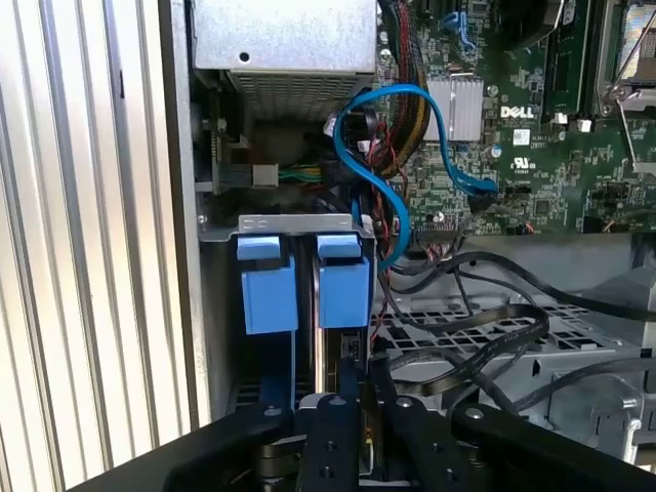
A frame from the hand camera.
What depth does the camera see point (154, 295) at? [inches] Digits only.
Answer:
12.0
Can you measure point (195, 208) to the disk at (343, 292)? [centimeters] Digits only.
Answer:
6.6
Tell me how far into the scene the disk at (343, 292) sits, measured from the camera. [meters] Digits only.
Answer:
0.165
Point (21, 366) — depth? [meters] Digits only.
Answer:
0.295
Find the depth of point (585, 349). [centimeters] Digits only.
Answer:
25.7
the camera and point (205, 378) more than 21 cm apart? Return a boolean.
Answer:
false
